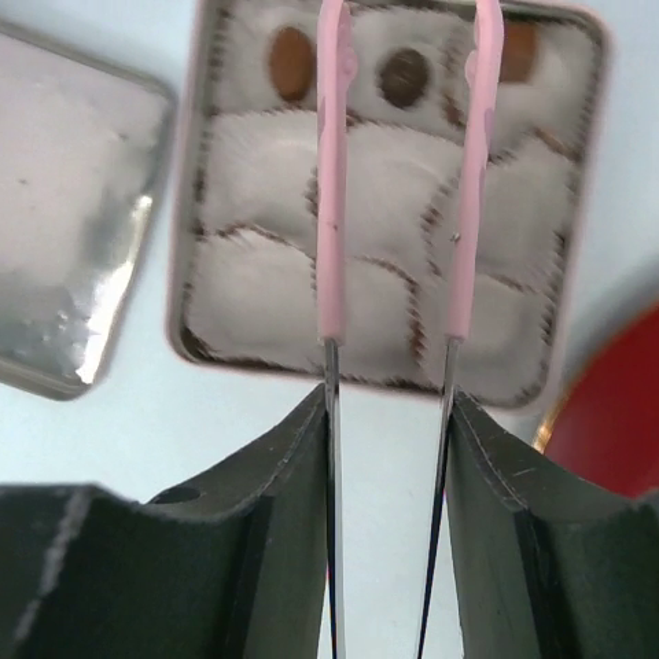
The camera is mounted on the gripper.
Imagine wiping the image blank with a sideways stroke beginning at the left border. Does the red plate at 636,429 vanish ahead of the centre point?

No

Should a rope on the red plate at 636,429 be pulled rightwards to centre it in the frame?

No

